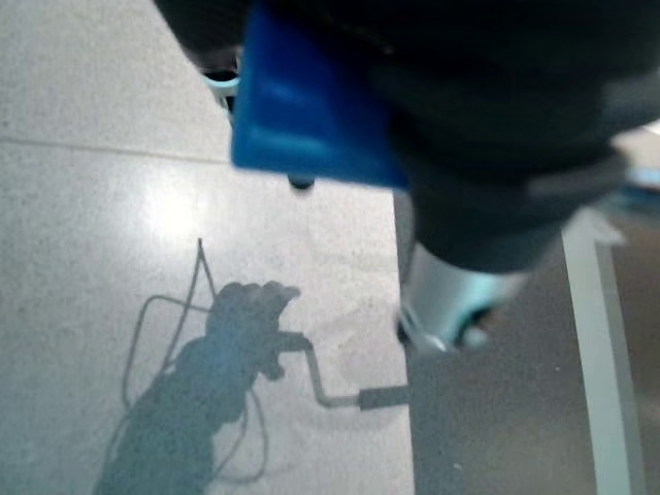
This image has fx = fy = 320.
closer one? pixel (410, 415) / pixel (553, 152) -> Going with pixel (553, 152).
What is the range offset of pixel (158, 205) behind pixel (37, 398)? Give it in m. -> Pixel (158, 205) is farther by 0.070 m.
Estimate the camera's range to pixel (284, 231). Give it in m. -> Roughly 0.401 m from the viewpoint.
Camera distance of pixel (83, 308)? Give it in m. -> 0.315 m from the camera.
